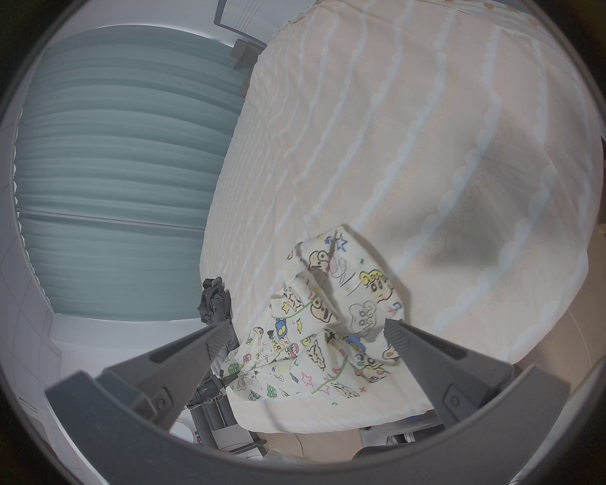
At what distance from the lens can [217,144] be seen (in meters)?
1.208

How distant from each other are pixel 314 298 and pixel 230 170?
2.913ft

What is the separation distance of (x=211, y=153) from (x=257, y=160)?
1.087 m

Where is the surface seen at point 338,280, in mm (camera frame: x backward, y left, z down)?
(-229, -52, 54)

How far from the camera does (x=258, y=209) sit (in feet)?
1.515

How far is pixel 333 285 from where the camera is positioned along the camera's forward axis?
9.23 inches

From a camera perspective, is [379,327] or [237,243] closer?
[379,327]

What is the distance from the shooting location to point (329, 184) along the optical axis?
0.840 ft

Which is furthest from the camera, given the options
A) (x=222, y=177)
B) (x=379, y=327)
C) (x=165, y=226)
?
(x=165, y=226)

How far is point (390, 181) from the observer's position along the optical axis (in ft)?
0.593

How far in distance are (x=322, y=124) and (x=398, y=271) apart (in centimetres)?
28.3

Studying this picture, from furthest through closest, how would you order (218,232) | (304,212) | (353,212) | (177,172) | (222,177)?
(177,172) > (222,177) > (218,232) > (304,212) > (353,212)

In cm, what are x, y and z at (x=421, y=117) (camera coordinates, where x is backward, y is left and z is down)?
(-13.7, -14.2, -15.0)

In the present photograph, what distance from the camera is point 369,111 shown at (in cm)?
19.2

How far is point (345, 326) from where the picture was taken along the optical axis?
211 millimetres

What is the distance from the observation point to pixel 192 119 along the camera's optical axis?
0.975 meters

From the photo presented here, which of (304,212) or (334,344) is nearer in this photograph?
(334,344)

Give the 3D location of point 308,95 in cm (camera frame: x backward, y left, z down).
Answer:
(-28.2, -1.4, -32.1)

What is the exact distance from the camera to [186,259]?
1.689m

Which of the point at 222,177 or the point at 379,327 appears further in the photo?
the point at 222,177

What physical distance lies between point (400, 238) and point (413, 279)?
1.90 inches

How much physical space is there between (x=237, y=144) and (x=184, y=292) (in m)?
2.100

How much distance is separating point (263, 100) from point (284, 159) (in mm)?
384
